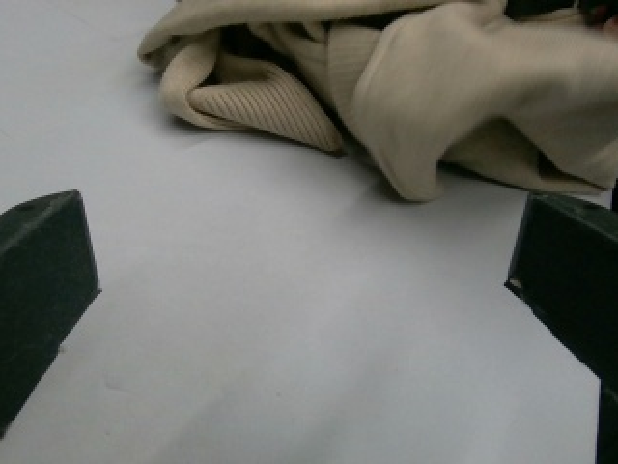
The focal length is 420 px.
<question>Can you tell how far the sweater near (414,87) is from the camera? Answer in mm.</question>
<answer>Depth: 197 mm.</answer>
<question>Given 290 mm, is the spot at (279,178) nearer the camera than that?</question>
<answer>Yes.</answer>
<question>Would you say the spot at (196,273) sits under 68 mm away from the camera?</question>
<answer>No.</answer>
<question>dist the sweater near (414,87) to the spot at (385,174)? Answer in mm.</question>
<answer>Estimated: 62 mm.</answer>
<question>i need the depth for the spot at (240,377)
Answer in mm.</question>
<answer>The spot at (240,377) sits about 136 mm away.</answer>
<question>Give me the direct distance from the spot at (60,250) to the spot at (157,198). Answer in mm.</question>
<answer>Roughly 115 mm in a straight line.</answer>
